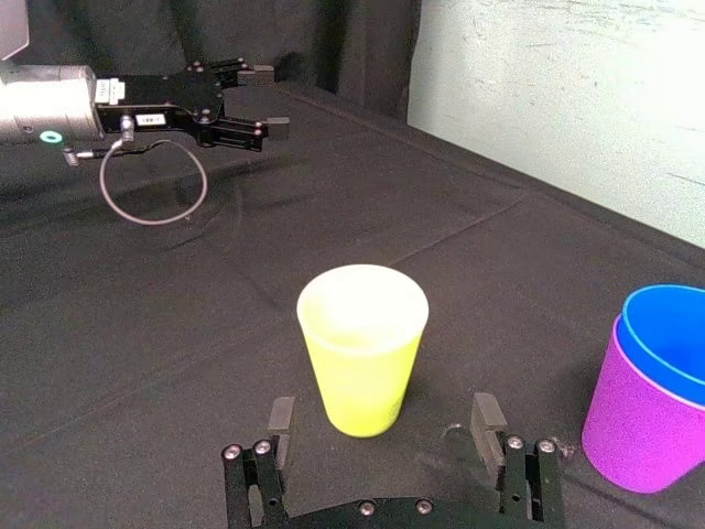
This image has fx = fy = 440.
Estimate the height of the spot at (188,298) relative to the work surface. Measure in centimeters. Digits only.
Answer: 0.0
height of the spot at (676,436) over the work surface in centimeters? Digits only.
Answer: 5.9
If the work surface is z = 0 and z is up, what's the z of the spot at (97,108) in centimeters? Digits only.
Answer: 12.2
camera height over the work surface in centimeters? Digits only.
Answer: 22.7
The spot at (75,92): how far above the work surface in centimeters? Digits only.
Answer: 13.6
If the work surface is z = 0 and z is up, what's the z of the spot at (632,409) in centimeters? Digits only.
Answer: 6.1
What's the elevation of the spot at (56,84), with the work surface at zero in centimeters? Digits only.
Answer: 14.2
